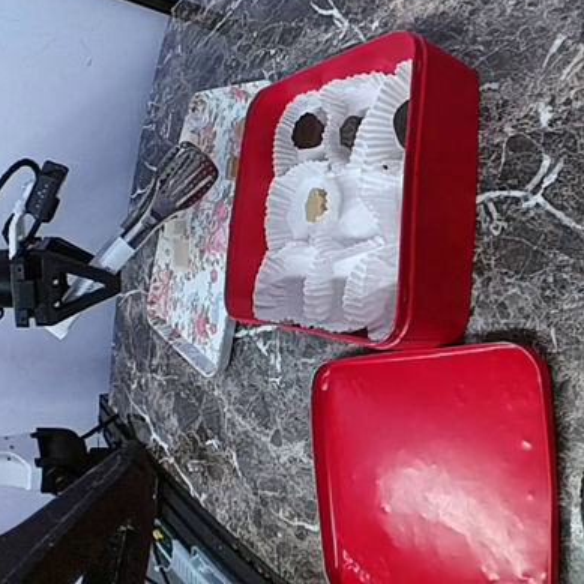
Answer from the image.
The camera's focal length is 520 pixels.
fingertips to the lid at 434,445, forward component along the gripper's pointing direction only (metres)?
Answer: about 0.142 metres
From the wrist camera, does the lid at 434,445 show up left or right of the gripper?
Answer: right
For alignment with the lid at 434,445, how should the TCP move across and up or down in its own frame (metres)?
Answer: 0.040 metres to the right, 0.157 metres down
